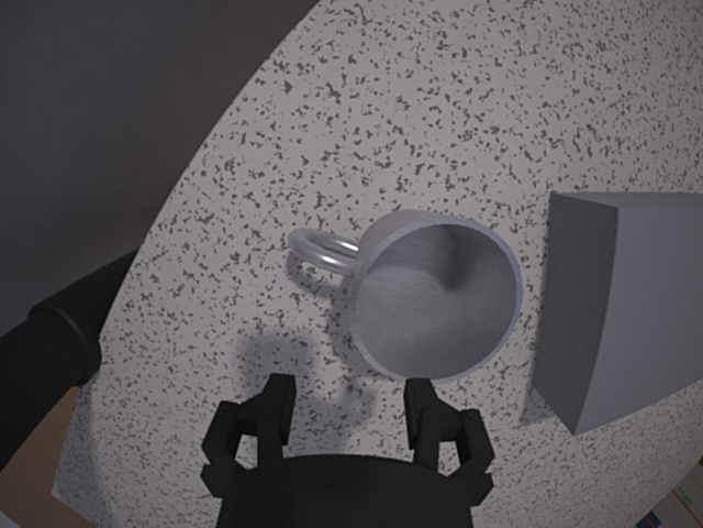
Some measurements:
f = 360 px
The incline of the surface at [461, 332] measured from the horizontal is 85°.
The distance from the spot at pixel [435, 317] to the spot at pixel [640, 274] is 15.3 centimetres.
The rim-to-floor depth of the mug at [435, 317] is 8.0 centimetres.
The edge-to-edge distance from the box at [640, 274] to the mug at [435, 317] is 7.4 centimetres.
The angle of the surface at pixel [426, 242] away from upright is 90°.
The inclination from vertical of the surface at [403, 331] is 6°.
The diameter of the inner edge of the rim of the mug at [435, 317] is 8.8 centimetres.
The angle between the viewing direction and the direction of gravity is 16°.
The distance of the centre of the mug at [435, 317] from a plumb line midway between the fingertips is 5.1 centimetres.
